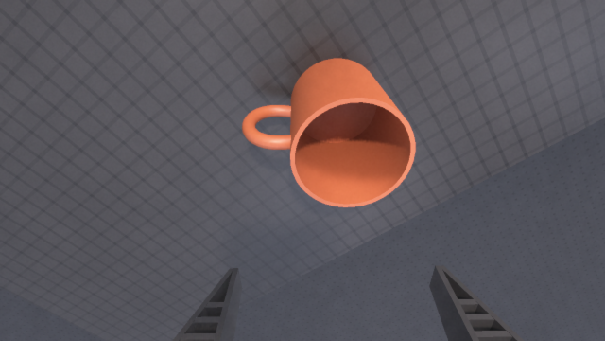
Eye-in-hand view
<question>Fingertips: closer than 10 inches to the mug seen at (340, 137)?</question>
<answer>Yes.</answer>
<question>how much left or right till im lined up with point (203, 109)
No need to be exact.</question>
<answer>In the left-right direction, point (203, 109) is displaced from the claw by 4 inches left.</answer>
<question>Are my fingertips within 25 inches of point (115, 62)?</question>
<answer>Yes.</answer>
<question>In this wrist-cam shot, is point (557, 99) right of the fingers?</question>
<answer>Yes.</answer>
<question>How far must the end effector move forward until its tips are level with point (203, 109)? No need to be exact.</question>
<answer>Point (203, 109) lies ahead of the gripper tips, along the gripper axis, by 8 inches.</answer>
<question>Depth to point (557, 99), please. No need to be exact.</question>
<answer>The z-distance from the camera to point (557, 99) is 12 inches.</answer>
